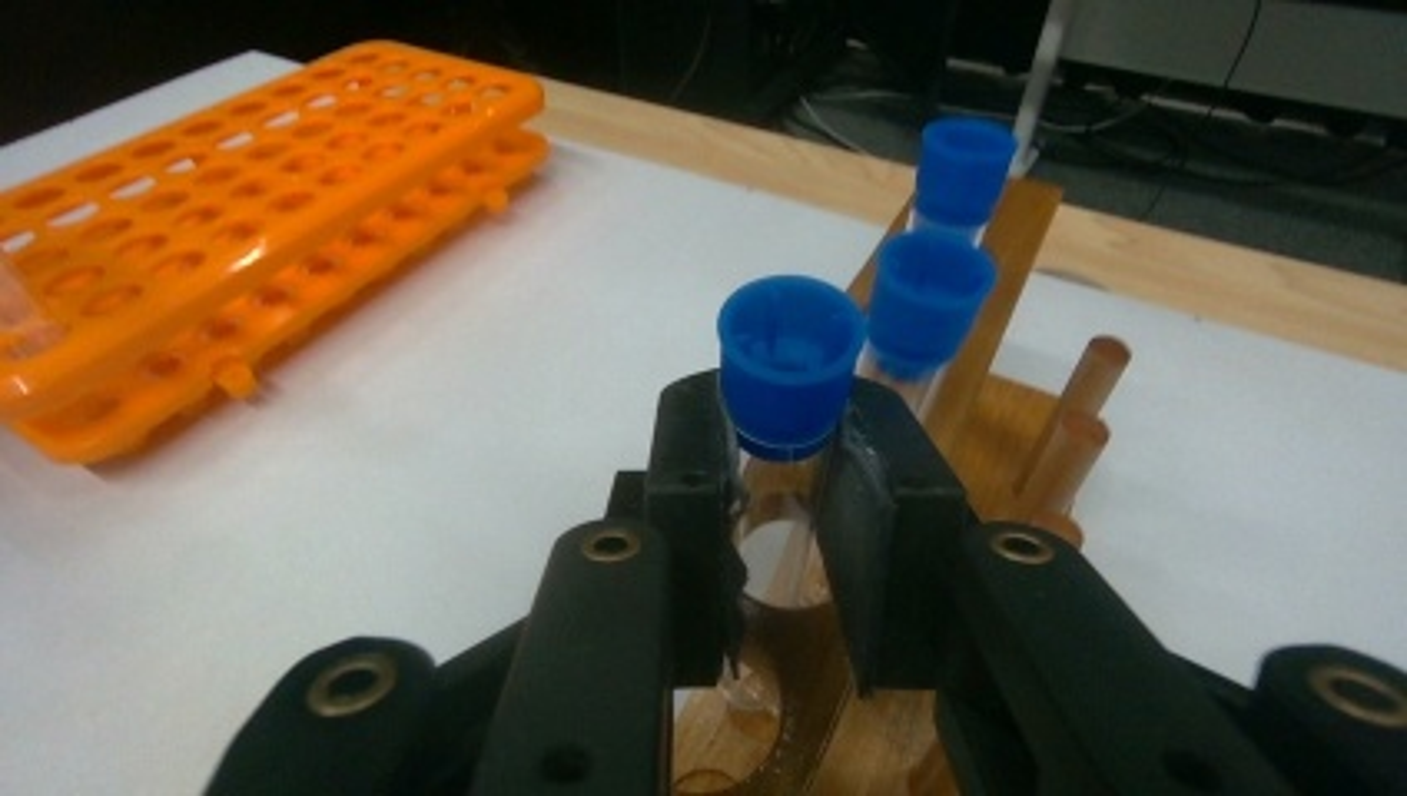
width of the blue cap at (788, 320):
0.5 in.
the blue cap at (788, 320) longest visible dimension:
0.7 in.
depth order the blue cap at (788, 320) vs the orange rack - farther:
The orange rack.
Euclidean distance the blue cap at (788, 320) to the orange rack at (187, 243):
10.4 in.
